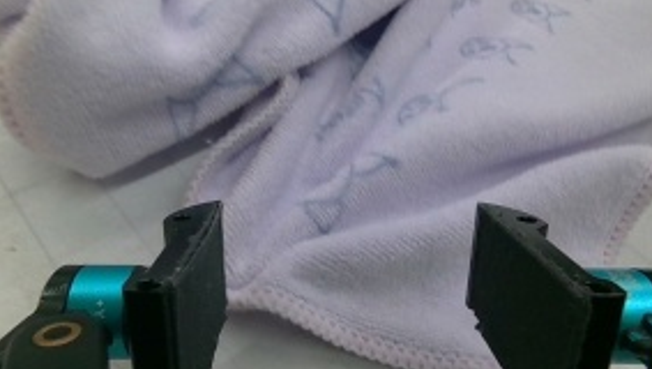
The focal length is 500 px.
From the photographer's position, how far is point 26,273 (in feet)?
0.354

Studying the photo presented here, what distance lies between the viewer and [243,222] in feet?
0.356

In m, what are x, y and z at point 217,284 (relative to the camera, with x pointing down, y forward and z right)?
(0.017, 0.085, -0.019)

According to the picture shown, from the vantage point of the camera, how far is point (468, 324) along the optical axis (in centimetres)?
10.5

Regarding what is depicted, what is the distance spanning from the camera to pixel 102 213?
0.401 feet

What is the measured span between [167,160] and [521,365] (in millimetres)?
102

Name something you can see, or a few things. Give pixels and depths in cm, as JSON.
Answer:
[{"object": "towel", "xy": [411, 137], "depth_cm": 14.0}]

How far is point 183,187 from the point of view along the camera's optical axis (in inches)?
5.24

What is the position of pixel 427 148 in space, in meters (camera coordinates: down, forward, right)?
(-0.010, 0.138, 0.027)

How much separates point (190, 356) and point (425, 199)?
82 millimetres

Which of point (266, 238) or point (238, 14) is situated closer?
point (266, 238)

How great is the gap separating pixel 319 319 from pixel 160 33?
0.078 metres

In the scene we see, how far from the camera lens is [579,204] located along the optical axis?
0.462ft

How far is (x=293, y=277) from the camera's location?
10.0 centimetres

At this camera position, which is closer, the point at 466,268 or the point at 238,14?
the point at 466,268

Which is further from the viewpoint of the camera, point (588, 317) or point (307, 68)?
point (307, 68)

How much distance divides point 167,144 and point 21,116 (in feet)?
0.115

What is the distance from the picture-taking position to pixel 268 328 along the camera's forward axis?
11.3 cm
